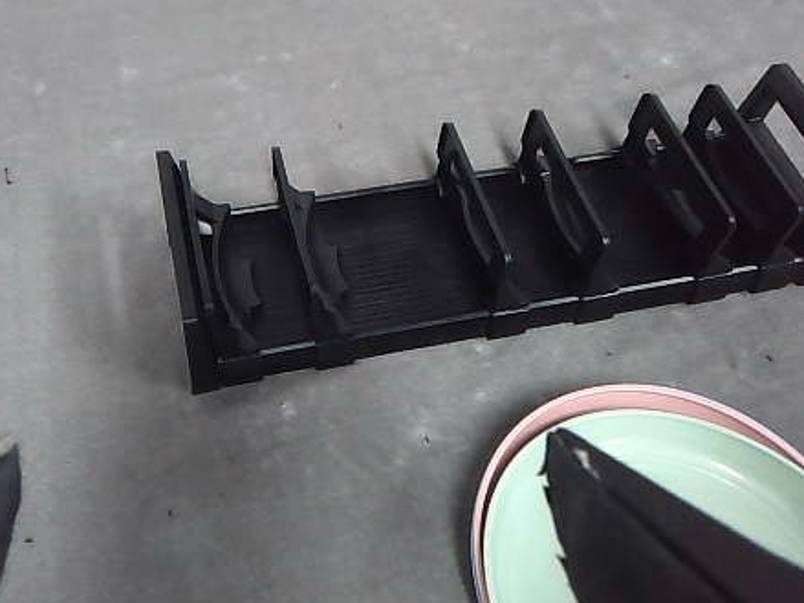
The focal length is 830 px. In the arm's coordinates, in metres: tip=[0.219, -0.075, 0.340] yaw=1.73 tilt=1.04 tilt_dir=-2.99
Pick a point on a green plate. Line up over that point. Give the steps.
Green plate: pixel (740, 482)
Spot straight below the gripper: below the picture
Offset right in the picture ≈ 0.246 m
Offset up in the picture ≈ 0.132 m
Picture right, in the arm's axes = (cos(yaw), sin(yaw)) = (cos(1.73), sin(1.73)) = (-0.159, 0.987)
Picture up, in the arm's axes = (-sin(yaw), cos(yaw)) = (-0.987, -0.159)
Move = offset right × picture right + offset up × picture up = 0.246 × (-0.159, 0.987) + 0.132 × (-0.987, -0.159) = (-0.169, 0.222) m
Goal = tip + move = (0.219, -0.075) + (-0.169, 0.222) = (0.050, 0.147) m
Length of the move = √((-0.169)² + 0.222²) = 0.279 m
Lined up before moving (within 0.02 m)? 0.279 ≥ 0.02, so no
